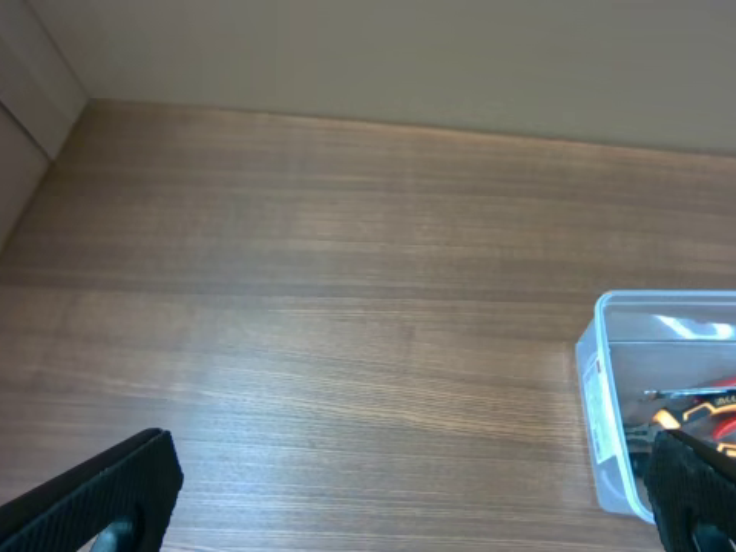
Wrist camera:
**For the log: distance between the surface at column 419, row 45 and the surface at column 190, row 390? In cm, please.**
43.3cm

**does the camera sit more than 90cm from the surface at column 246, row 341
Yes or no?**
No

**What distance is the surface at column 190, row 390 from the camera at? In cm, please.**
50.2cm

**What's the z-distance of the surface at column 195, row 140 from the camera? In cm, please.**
65.8cm

